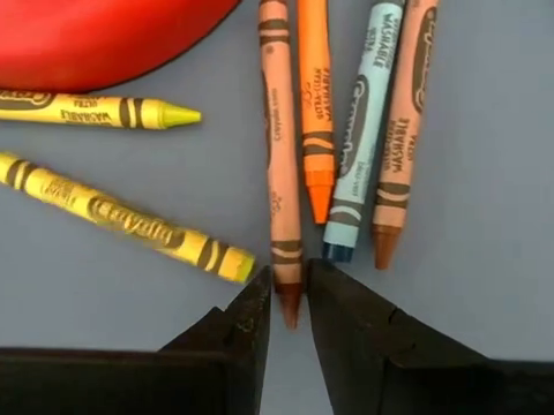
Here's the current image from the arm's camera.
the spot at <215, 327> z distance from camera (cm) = 6.4
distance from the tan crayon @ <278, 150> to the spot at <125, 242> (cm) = 5.2
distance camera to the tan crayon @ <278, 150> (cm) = 10.2
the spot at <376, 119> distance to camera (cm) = 10.3
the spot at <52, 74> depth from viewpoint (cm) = 9.4
